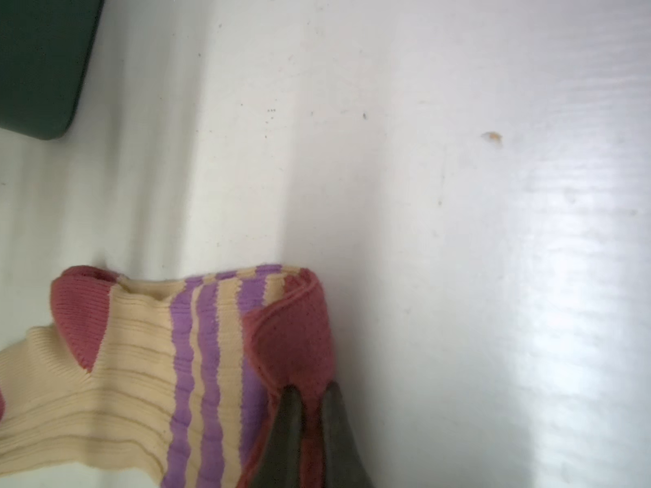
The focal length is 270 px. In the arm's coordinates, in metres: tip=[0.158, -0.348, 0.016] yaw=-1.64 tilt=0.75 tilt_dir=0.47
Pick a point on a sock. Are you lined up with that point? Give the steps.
Sock: pixel (124, 387)
Going straight down, the gripper lands at: (310, 401)
Gap right in the image ≈ -0.111 m
Gap up in the image ≈ -0.012 m (as if seen from straight overhead; perspective puts the point's pixel above the landing spot)
Image right, in the arm's axes = (cos(yaw), sin(yaw)) = (cos(-1.64), sin(-1.64)) = (-0.069, -0.998)
Image up, in the arm's axes = (-sin(yaw), cos(yaw)) = (0.998, -0.069)
Move = gap right * image right + gap up * image up = -0.111 * (-0.069, -0.998) + (-0.012) * (0.998, -0.069) = (-0.004, 0.112) m
New position = tip + move = (0.158, -0.348) + (-0.004, 0.112) = (0.154, -0.236) m
Length of the move = sqrt((-0.004)^2 + 0.112^2) = 0.112 m
Lined up (within 0.02 m)? 0.112 >= 0.02, so no
